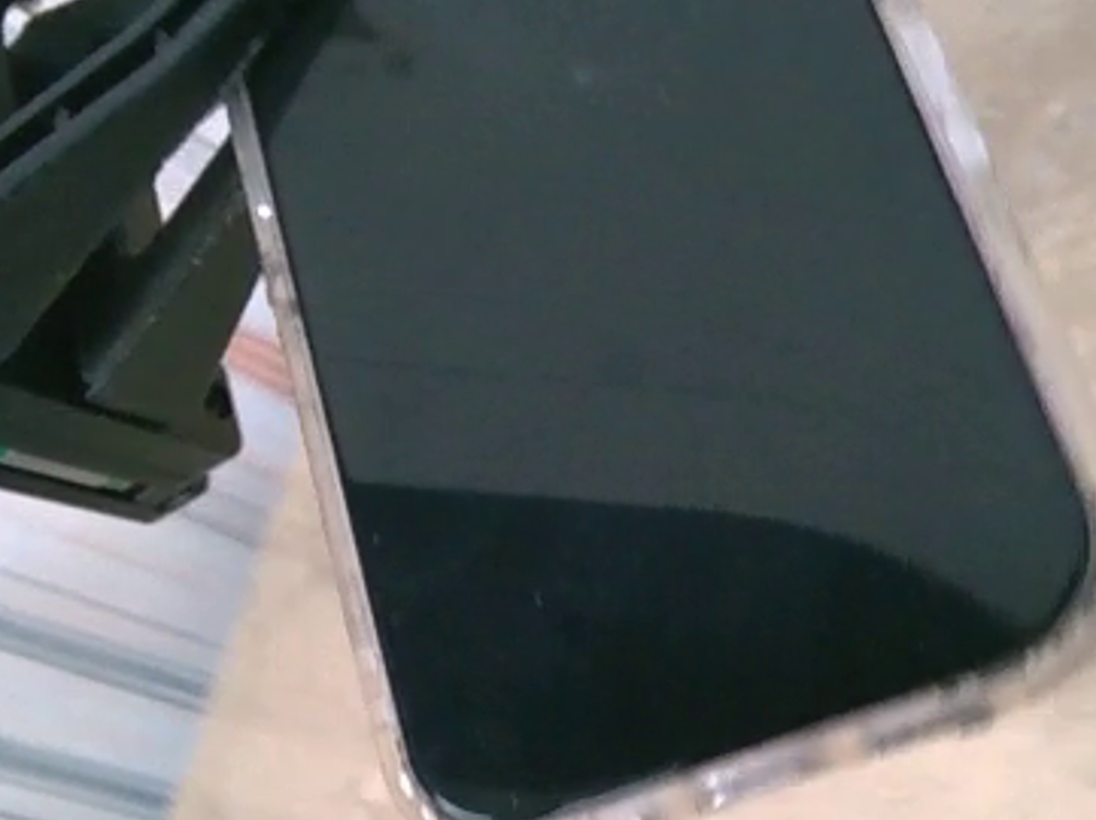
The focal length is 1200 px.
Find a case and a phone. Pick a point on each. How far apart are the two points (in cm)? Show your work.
Case: at (970, 703), depth ≈ 9.8 cm
Phone: at (711, 460), depth ≈ 11.2 cm
Difference across the image ≈ 2.9 cm
Depth difference = 11.2 - 9.8 = 1.4 cm
Distance = √(difference across the image² + depth difference²) = √(2.9² + 1.4²) = 3.2 cm
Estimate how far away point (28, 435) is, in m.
0.174
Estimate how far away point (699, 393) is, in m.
0.114
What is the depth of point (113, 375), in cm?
17.0
